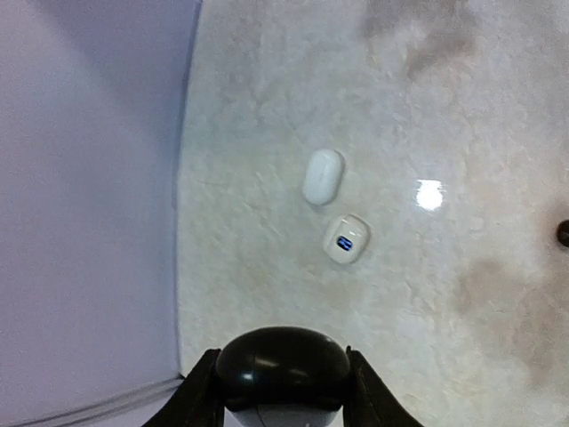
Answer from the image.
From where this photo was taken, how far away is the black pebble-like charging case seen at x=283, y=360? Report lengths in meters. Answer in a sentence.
Measured from the camera, the black pebble-like charging case seen at x=283, y=360 is 0.067 meters away.
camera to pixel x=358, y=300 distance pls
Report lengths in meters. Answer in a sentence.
Relative to the camera, pixel x=358, y=300 sits at a depth of 0.341 meters.
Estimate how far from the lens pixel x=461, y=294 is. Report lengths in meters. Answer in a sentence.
The z-distance from the camera to pixel x=461, y=294 is 0.267 meters.
